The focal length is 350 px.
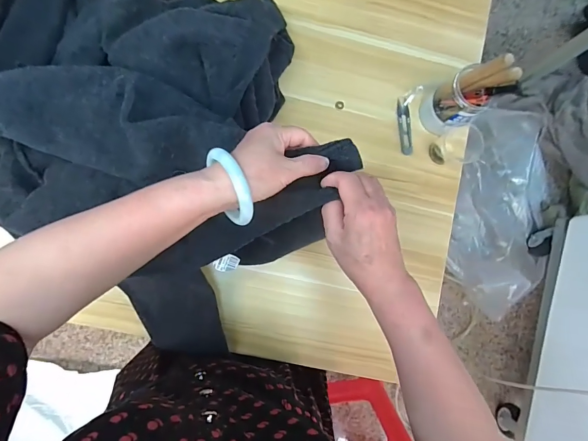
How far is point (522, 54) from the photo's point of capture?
1.37m

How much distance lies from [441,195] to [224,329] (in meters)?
0.44

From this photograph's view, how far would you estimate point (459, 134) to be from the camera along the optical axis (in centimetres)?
63.4

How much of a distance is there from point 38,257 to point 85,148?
0.22 m

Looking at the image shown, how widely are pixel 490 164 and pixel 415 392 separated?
1269 mm

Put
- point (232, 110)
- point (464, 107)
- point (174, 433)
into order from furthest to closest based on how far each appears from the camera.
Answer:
1. point (464, 107)
2. point (232, 110)
3. point (174, 433)

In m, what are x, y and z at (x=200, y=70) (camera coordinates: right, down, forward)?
(-0.122, -0.196, 0.451)

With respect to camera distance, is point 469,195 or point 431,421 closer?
point 431,421

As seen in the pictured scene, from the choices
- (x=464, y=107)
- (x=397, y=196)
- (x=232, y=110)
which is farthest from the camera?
(x=397, y=196)

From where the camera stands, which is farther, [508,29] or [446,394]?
[508,29]

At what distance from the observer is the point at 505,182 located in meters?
1.35

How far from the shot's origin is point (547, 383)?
43.37 inches

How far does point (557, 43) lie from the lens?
129.2 cm

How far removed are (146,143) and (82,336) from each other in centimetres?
110.4

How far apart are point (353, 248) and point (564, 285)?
46.55 inches

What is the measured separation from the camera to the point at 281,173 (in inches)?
11.79

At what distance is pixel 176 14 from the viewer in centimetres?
42.2

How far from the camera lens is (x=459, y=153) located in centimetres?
62.9

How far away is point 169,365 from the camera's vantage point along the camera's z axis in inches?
19.80

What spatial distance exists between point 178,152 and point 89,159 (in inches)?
4.00

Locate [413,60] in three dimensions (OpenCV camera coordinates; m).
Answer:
(0.212, -0.284, 0.611)

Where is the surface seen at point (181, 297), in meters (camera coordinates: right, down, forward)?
(-0.172, 0.118, 0.526)

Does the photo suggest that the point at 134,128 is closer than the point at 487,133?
Yes
